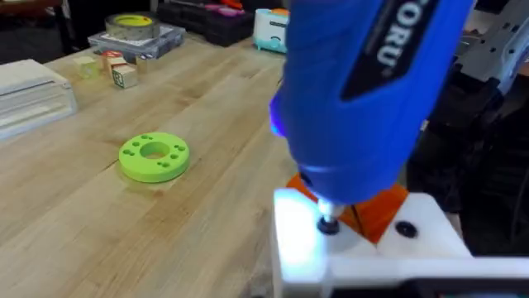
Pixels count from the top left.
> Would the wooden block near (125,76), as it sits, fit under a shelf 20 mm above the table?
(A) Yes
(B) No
(B) No
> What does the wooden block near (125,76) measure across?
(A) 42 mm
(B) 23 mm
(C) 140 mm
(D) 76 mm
(A) 42 mm
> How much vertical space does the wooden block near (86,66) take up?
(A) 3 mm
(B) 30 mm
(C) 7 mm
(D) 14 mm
(B) 30 mm
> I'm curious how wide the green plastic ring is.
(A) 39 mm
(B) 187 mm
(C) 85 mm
(C) 85 mm
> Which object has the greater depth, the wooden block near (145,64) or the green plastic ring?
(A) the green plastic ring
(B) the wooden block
(B) the wooden block
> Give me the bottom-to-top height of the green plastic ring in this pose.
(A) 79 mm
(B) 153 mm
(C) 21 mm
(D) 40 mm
(C) 21 mm
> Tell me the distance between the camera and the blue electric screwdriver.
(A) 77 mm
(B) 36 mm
(A) 77 mm
